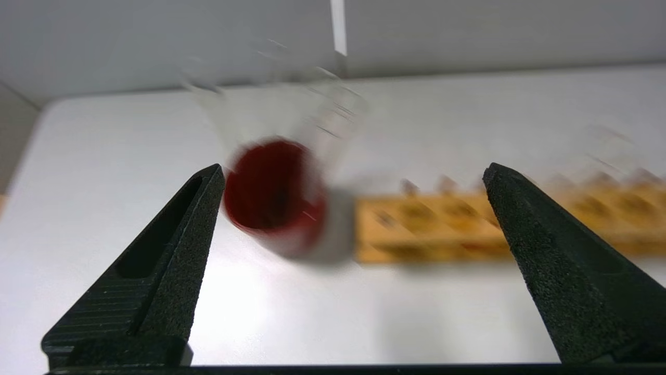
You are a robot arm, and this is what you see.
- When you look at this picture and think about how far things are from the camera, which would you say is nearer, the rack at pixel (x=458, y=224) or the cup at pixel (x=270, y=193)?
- The rack.
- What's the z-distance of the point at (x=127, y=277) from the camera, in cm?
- Around 7.3 cm.
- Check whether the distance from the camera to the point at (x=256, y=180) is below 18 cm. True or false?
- False.
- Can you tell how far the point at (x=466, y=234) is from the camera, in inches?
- Around 9.1 in.
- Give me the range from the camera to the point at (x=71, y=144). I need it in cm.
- Around 41.3 cm.
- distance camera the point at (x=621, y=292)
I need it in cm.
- Around 6.8 cm.
